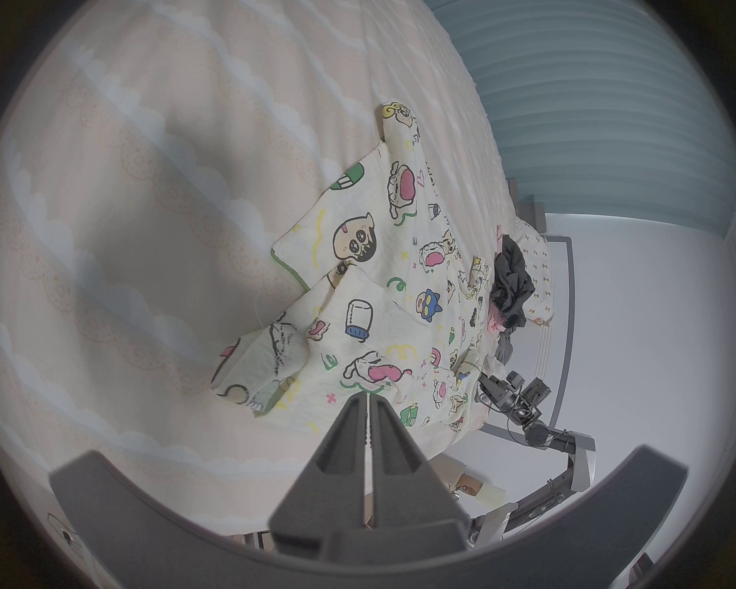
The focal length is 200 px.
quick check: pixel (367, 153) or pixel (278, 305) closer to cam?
That would be pixel (278, 305).

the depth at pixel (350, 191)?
14.8 cm or so.

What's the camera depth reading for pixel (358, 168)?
Close to 15.1 cm.

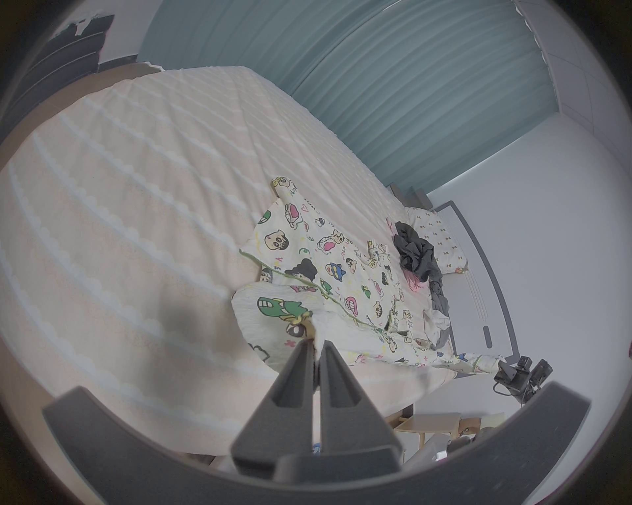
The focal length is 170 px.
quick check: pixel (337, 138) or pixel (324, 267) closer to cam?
That would be pixel (324, 267).

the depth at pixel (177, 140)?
23.7 cm or so.

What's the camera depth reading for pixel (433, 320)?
Close to 64.7 cm.

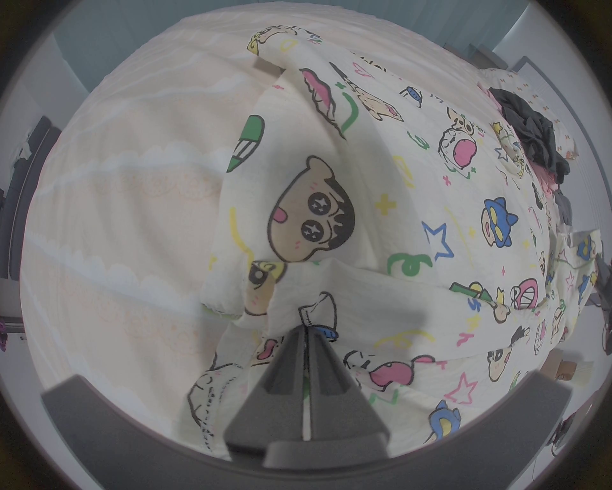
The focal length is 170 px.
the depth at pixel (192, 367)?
6.6 cm or so.

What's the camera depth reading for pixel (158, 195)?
Close to 7.7 cm.

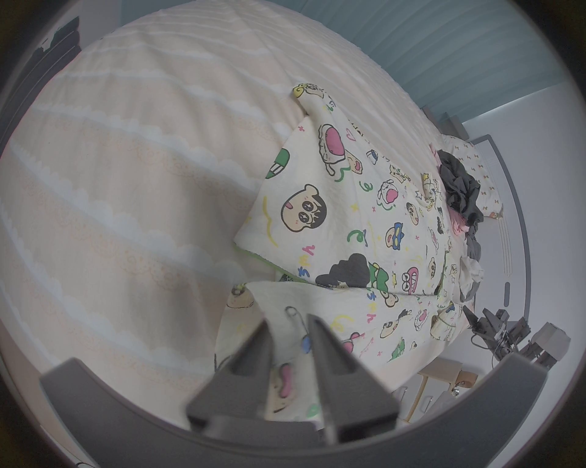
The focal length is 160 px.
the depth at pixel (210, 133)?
12.0 cm or so.

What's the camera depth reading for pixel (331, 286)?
Close to 13.3 cm.

